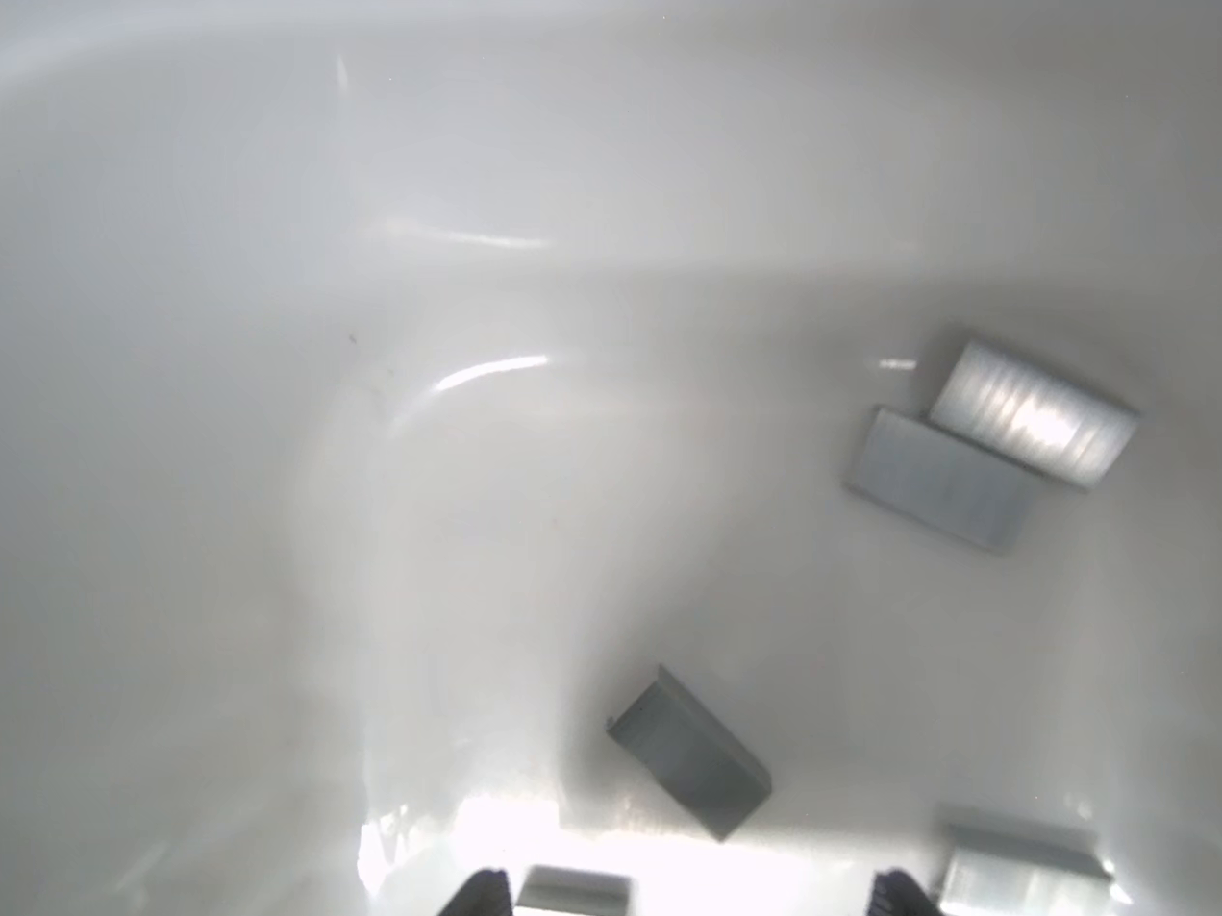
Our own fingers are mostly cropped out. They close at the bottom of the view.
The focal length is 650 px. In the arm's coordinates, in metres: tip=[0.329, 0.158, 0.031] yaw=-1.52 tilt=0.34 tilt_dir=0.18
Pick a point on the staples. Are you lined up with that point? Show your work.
Staples: at (693, 753)
Where the gripper would land: (688, 829)
Error right in the image ≈ 0.001 m
Error up in the image ≈ 0.014 m
Image right, in the arm's axes = (cos(yaw), sin(yaw)) = (cos(-1.52), sin(-1.52)) = (0.051, -0.999)
Image up, in the arm's axes = (-sin(yaw), cos(yaw)) = (0.999, 0.051)
Move = error right * image right + error up * image up = 0.001 * (0.051, -0.999) + 0.014 * (0.999, 0.051) = (0.014, 0.000) m
New position = tip + move = (0.329, 0.158) + (0.014, 0.000) = (0.343, 0.158) m
Length of the move = sqrt(0.014^2 + 0.000^2) = 0.014 m
Lined up (within 0.02 m)? 0.014 < 0.02, so yes
